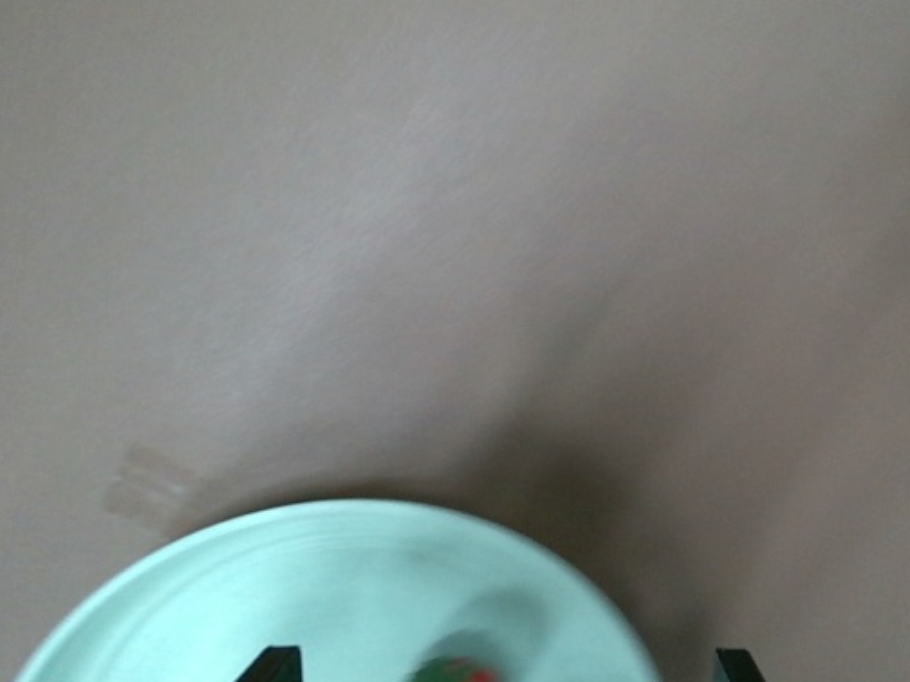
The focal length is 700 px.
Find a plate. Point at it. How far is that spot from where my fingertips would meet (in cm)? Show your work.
Where the fingertips would meet: pixel (510, 663), depth ≈ 16.4 cm
Plate: pixel (244, 607), depth ≈ 20.8 cm
Ahead = object depth - fingertip depth = 20.8 - 16.4 = 4.4 cm
Right of the fingertips ≈ -8.2 cm
Down from the fingertips ≈ 0.0 cm
Total distance = √(ahead² + right² + down²) = √(4.4² + (-8.2)² + 0.0²) = 9.3 cm
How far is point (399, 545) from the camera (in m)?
0.208
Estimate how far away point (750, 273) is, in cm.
22.6
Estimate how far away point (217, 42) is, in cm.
19.6
